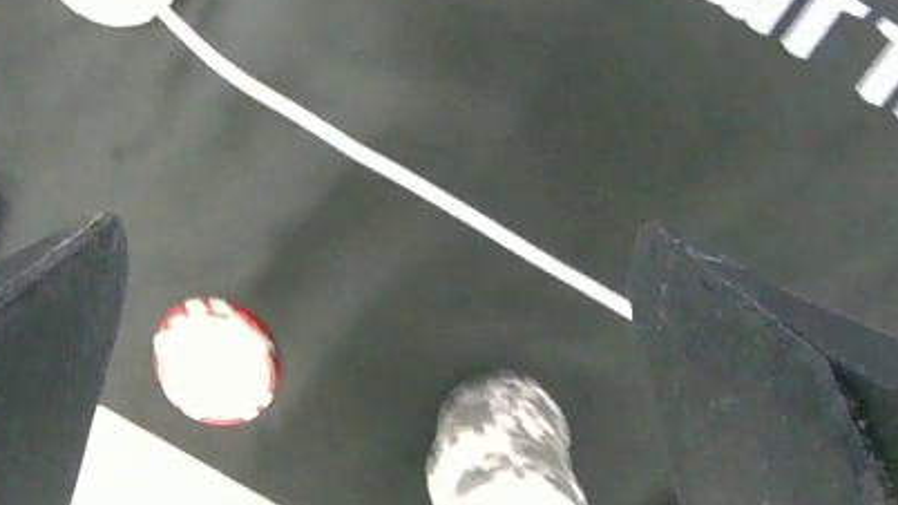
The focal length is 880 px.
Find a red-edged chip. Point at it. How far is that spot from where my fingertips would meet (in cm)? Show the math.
Where the fingertips would meet: pixel (378, 237), depth ≈ 14.9 cm
Red-edged chip: pixel (217, 369), depth ≈ 29.1 cm
Forward = object depth - fingertip depth = 29.1 - 14.9 = 14.2 cm
Right of the fingertips ≈ -5.6 cm
Down from the fingertips ≈ 6.2 cm
Distance = √(forward² + right² + down²) = √(14.2² + (-5.6)² + 6.2²) = 16.5 cm
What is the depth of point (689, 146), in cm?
26.5
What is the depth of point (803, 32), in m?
0.254
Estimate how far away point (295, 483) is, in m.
0.307
